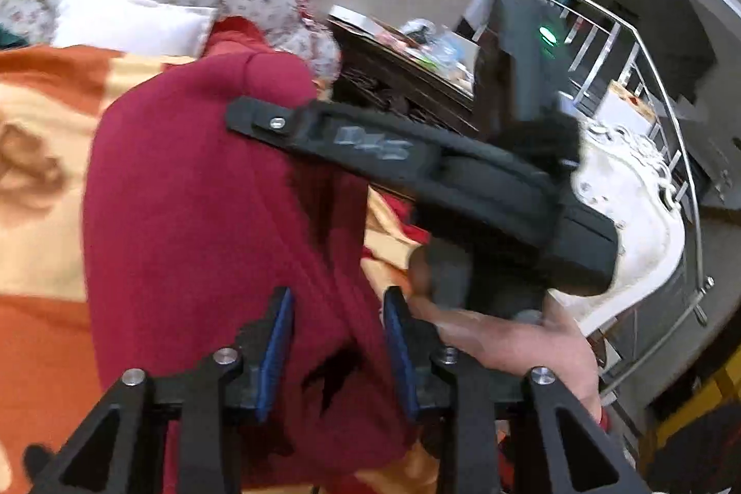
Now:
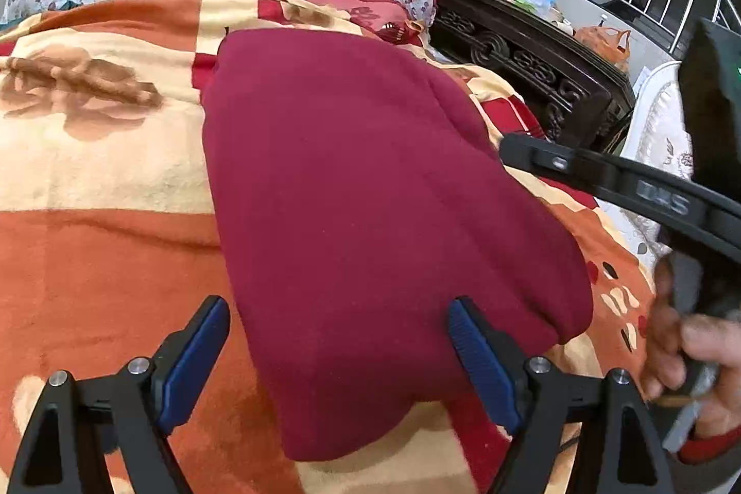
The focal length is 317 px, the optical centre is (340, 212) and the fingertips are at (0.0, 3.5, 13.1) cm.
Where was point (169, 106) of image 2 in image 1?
[72, 189]
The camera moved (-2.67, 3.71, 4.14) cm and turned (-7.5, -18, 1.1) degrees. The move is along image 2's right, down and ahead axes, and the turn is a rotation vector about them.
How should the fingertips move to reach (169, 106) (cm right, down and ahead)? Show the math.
In image 1: (72, 189)
Lens distortion: too large to triangulate
Depth ≈ 20.6 cm
Right of the camera ≈ -13.0 cm
Down from the camera ≈ -8.1 cm
Offset = (right, down, depth) − fingertips = (-13.0, -8.1, 20.6) − (0.0, 3.5, 13.1) = (-13.0, -11.6, 7.5) cm
Is that point where the fingertips would close? no
